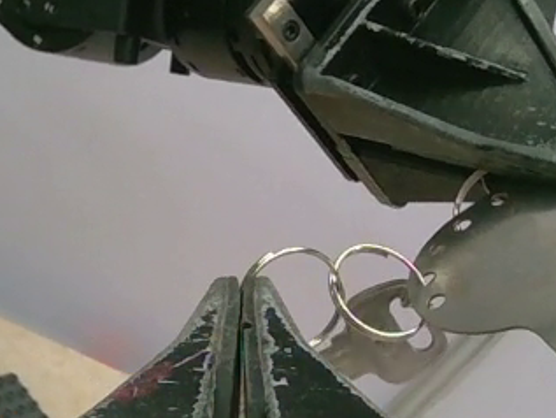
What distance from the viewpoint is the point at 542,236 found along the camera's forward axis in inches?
6.87

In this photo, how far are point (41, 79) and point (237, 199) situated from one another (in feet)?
0.785

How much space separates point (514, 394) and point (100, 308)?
500 millimetres

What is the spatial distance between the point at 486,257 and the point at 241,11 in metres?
0.127

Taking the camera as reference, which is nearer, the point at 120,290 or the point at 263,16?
the point at 263,16

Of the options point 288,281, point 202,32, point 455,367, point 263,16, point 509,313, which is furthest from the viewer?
point 455,367

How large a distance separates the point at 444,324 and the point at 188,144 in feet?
2.023

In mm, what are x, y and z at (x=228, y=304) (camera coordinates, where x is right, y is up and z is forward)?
(-9, -17, 132)

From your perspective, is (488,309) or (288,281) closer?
(488,309)

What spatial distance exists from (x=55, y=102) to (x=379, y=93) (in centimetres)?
58.2

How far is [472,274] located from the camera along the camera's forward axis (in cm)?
18.6

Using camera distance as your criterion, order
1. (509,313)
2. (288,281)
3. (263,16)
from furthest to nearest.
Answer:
(288,281)
(263,16)
(509,313)

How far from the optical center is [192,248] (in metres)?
0.839

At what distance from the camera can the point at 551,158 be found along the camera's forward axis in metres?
0.168

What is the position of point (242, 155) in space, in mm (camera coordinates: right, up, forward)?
(-38, 56, 800)

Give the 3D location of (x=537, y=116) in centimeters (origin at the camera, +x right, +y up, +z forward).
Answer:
(6.0, 2.1, 17.6)

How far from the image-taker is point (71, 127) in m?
0.742

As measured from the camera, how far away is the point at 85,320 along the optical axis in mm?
851

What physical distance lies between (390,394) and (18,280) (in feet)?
1.658

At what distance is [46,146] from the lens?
0.747m

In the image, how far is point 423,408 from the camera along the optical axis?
1.011 meters

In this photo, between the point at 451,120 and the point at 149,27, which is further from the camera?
the point at 149,27

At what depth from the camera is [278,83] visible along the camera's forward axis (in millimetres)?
226
